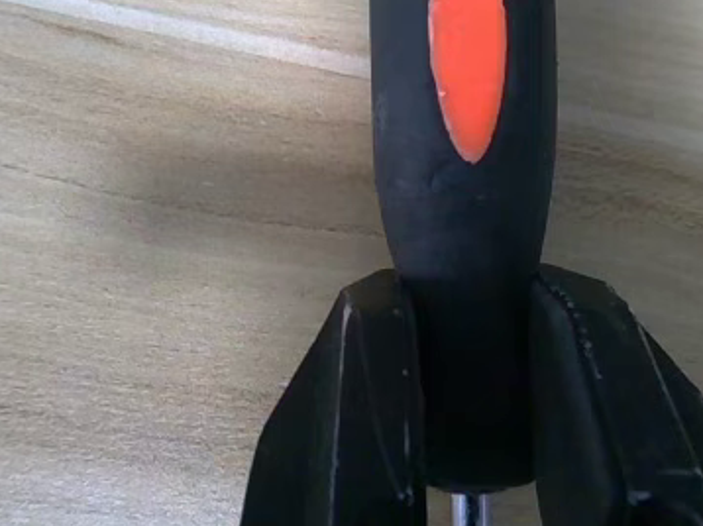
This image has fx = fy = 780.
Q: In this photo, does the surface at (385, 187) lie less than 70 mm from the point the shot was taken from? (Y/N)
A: N
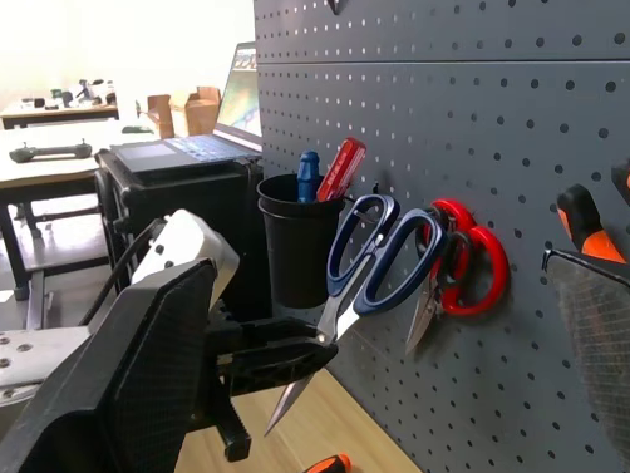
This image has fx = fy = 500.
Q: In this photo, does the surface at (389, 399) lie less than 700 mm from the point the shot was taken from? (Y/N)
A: Y
